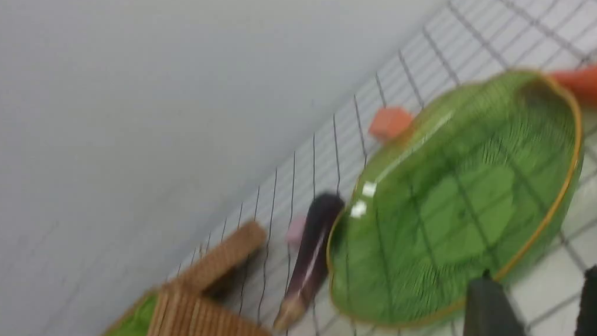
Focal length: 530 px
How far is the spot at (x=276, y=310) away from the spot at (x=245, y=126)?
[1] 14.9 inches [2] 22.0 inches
[1] 14.9 inches

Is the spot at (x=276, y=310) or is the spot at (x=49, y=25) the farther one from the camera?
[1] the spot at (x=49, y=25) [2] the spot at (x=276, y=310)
[1] the spot at (x=49, y=25)

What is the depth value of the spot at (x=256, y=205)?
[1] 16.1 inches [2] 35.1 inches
[2] 35.1 inches

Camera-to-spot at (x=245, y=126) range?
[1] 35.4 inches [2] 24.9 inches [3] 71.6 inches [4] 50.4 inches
[1] 35.4 inches

